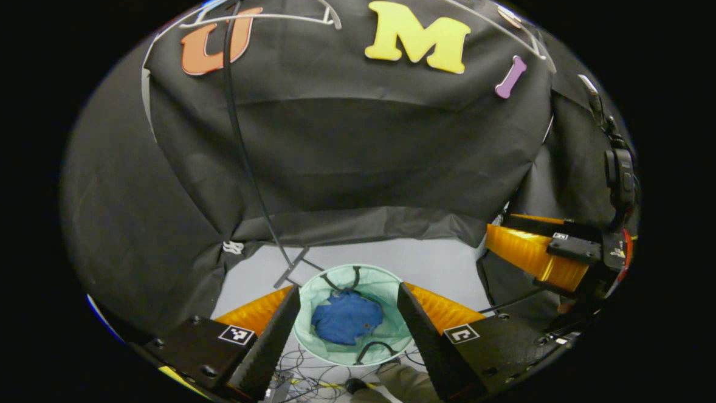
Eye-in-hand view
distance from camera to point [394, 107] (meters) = 0.545
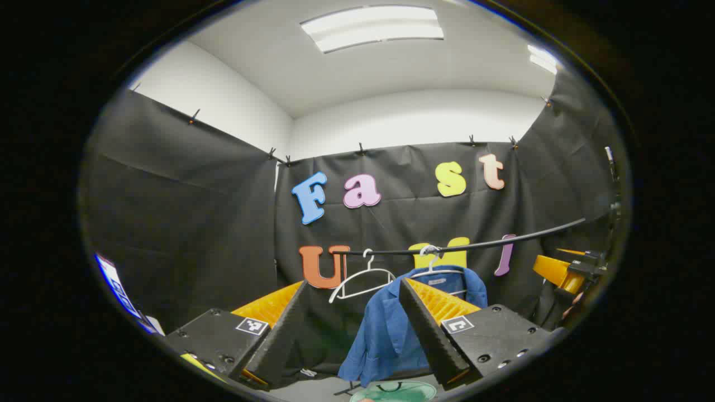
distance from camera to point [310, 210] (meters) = 1.037
